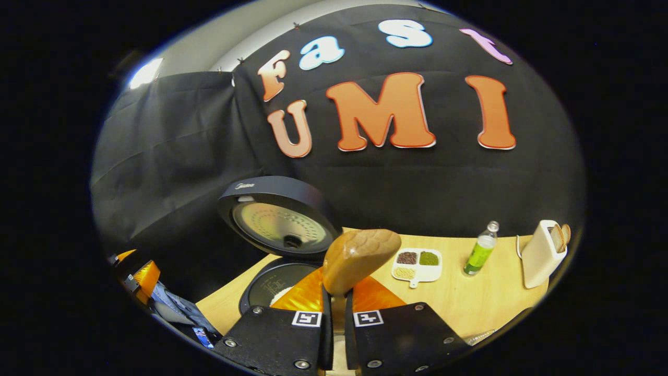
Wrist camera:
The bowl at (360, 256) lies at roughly 3.1 inches from the camera.
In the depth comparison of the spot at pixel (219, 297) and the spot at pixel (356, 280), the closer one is the spot at pixel (356, 280).
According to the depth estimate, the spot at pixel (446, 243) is 20.3 inches from the camera.
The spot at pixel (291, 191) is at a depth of 8.4 inches.
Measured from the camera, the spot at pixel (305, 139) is 27.5 inches away.
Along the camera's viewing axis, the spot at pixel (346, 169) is 26.5 inches out.
